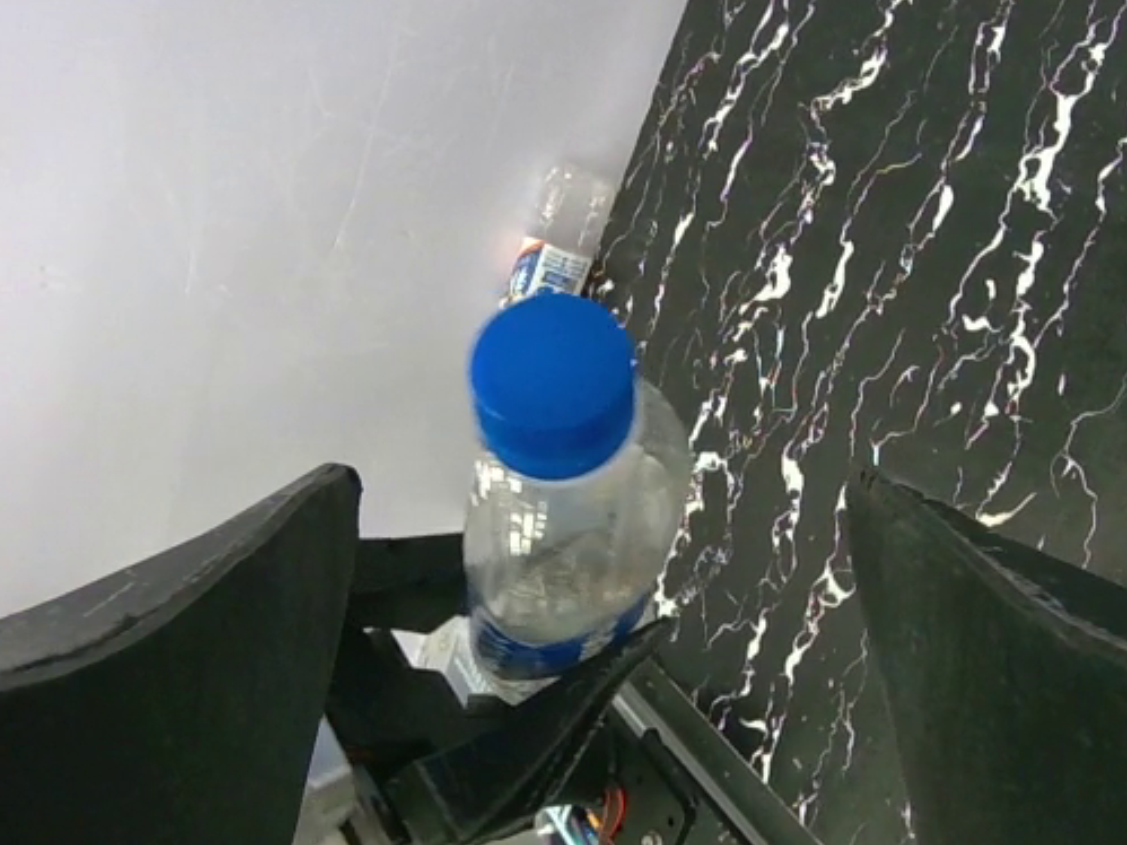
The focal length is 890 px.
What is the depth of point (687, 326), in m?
0.69
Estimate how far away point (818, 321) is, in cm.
58.0
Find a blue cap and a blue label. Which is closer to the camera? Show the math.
Blue cap: at (554, 355), depth ≈ 15.4 cm
Blue label: at (513, 660), depth ≈ 25.9 cm
Depths: 15.4 < 25.9
Closer to the camera: blue cap
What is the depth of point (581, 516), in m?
0.18
